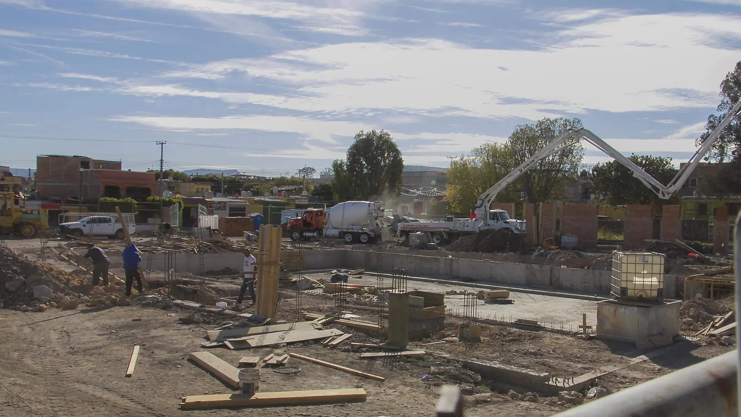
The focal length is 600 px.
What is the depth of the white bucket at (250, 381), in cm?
774.2
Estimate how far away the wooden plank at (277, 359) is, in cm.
946.1
